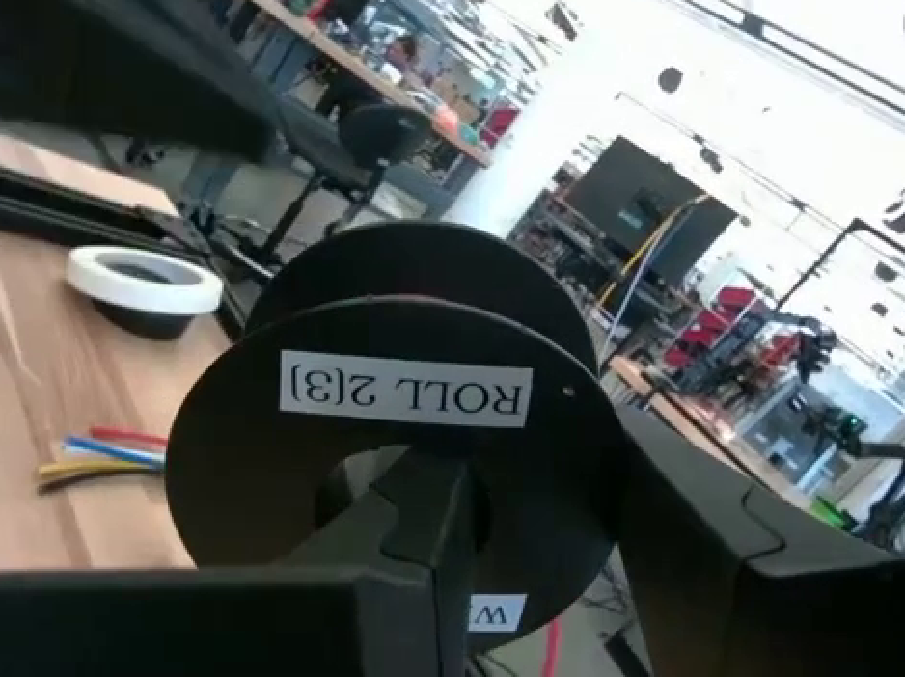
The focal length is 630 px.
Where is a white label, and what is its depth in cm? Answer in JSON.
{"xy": [334, 384], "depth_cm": 8.9}
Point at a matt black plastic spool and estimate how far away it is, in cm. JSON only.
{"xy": [155, 326], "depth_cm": 49.6}
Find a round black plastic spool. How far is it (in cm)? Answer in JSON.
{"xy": [253, 458], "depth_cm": 9.3}
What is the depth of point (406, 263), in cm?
11.1
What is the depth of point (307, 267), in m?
0.112
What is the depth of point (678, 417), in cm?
248.0
